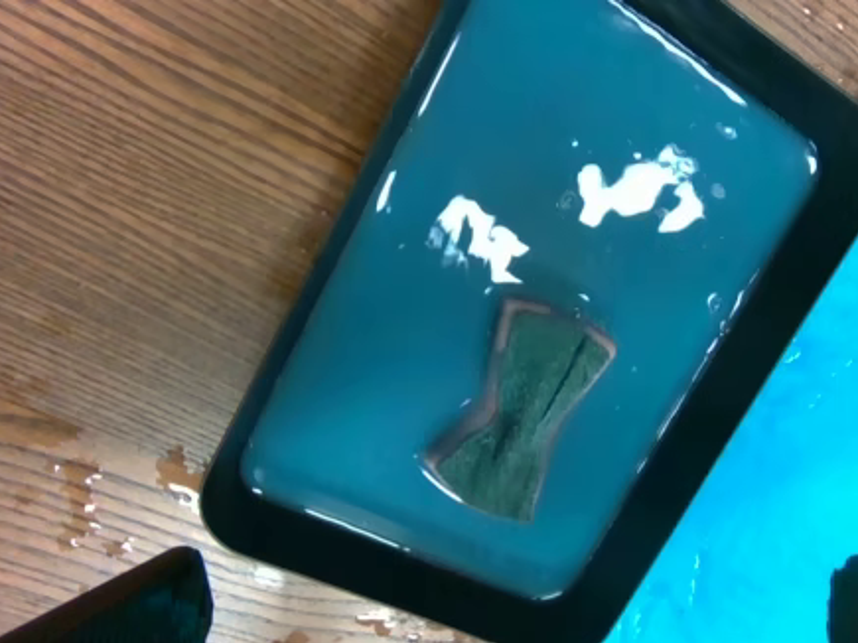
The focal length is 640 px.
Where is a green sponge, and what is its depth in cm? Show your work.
Location: (551, 354)
Edge pixels: (470, 503), (563, 318)
Span in the image = sqrt((563 - 470)**2 + (503 - 318)**2) = 207 px
True span ~ 8.9 cm
Distance from the camera = focal length * true span / span in the image = 640 * 8.9 / 207 = 27.5 cm
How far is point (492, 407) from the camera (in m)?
0.28
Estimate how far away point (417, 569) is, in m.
0.30
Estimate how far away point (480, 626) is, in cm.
28.7
